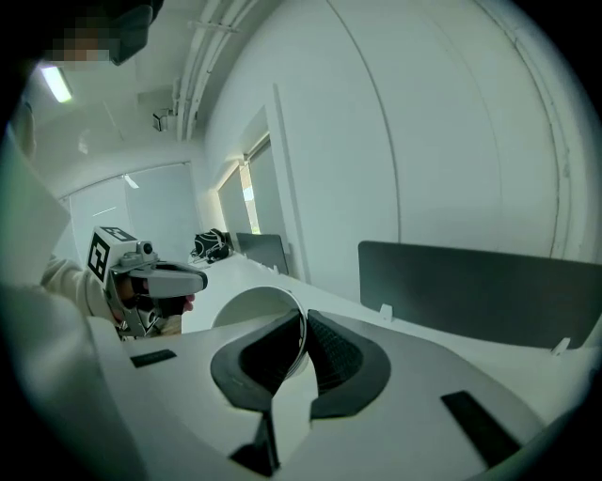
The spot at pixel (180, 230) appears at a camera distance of 184.4 centimetres.
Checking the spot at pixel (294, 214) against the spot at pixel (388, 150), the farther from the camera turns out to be the spot at pixel (294, 214).
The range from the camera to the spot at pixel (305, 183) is 63.9 centimetres.
